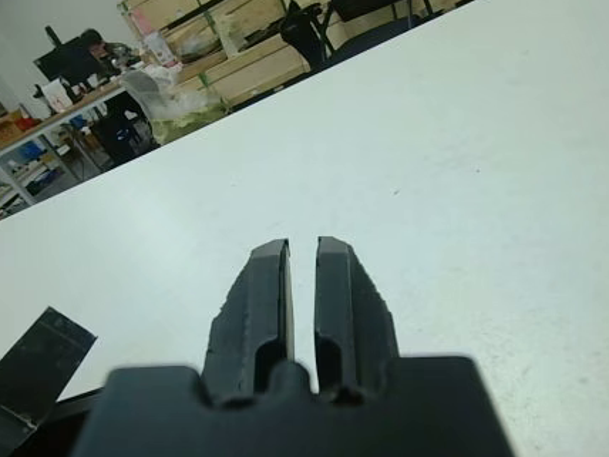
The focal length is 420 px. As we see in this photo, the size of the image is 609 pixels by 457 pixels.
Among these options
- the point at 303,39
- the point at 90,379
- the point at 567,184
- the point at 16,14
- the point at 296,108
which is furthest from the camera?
the point at 16,14

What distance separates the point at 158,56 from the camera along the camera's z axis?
3028 mm

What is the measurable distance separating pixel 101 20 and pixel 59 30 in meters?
0.54

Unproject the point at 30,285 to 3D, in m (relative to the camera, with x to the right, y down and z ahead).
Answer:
(-0.285, 0.059, 0.433)

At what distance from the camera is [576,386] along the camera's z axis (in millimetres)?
132

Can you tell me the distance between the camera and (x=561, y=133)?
253mm

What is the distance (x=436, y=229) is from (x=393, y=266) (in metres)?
0.03

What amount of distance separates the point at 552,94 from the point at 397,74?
0.20m

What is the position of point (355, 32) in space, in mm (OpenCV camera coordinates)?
(285, -1101, 2495)

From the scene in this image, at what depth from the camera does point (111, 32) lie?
3.99m

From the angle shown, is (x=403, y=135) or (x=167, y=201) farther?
(x=167, y=201)

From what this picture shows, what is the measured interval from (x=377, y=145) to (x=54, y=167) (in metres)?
4.93

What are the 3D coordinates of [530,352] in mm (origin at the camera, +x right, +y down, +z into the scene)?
(81, 44, 149)

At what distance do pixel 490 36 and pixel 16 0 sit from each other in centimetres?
501.2

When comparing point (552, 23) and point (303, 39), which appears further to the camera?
point (303, 39)

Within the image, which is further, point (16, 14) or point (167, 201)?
point (16, 14)

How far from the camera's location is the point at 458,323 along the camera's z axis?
172 mm

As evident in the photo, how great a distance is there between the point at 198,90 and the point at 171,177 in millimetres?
2293

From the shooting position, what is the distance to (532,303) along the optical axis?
165 mm

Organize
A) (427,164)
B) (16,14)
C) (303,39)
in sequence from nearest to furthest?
(427,164) → (303,39) → (16,14)

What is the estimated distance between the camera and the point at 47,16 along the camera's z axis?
4.08m

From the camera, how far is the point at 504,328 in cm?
16.1

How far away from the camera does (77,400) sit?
203 mm
